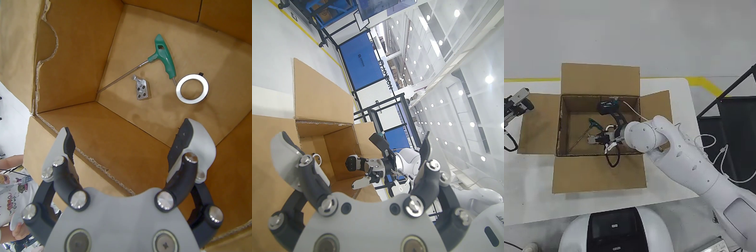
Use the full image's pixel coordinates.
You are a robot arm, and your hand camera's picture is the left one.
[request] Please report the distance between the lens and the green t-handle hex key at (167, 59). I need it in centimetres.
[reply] 18.8 cm
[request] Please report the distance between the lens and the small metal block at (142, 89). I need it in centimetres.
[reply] 23.0 cm
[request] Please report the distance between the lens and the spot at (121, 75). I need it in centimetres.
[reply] 25.2 cm
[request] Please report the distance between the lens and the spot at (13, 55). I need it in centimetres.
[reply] 15.7 cm
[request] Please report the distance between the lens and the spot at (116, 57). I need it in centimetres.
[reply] 24.2 cm
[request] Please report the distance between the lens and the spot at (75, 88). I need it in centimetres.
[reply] 23.3 cm
